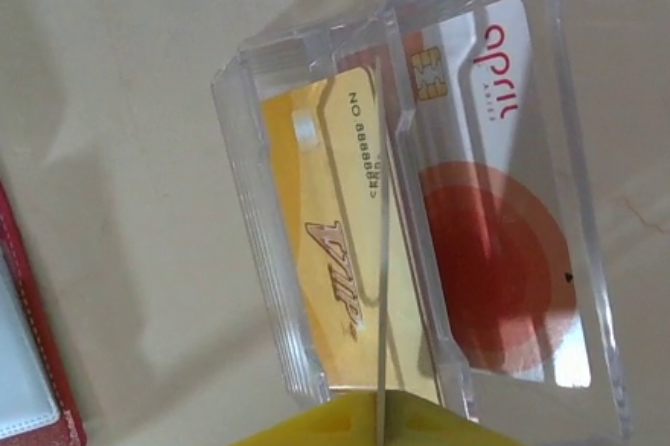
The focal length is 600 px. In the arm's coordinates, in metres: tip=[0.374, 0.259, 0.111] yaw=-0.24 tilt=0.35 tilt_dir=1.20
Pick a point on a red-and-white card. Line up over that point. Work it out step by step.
Red-and-white card: at (497, 241)
Spot straight below the gripper: (369, 317)
Error right in the image ≈ 0.030 m
Error up in the image ≈ 0.021 m
Image right, in the arm's axes = (cos(yaw), sin(yaw)) = (cos(-0.24), sin(-0.24)) = (0.971, -0.238)
Image up, in the arm's axes = (-sin(yaw), cos(yaw)) = (0.238, 0.971)
Move = error right * image right + error up * image up = 0.030 * (0.971, -0.238) + 0.021 * (0.238, 0.971) = (0.034, 0.013) m
Goal = tip + move = (0.374, 0.259) + (0.034, 0.013) = (0.408, 0.272) m
Distance to move = sqrt(0.034^2 + 0.013^2) = 0.036 m
Lined up before moving (within 0.02 m)? 0.036 >= 0.02, so no
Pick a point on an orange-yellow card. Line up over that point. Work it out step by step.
Orange-yellow card: at (331, 258)
Spot straight below the gripper: (369, 317)
Error right in the image ≈ -0.009 m
Error up in the image ≈ 0.013 m
Image right, in the arm's axes = (cos(yaw), sin(yaw)) = (cos(-0.24), sin(-0.24)) = (0.971, -0.238)
Image up, in the arm's axes = (-sin(yaw), cos(yaw)) = (0.238, 0.971)
Move = error right * image right + error up * image up = -0.009 * (0.971, -0.238) + 0.013 * (0.238, 0.971) = (-0.006, 0.015) m
Goal = tip + move = (0.374, 0.259) + (-0.006, 0.015) = (0.368, 0.274) m
Distance to move = sqrt((-0.006)^2 + 0.015^2) = 0.016 m
Lined up before moving (within 0.02 m)? 0.016 < 0.02, so yes
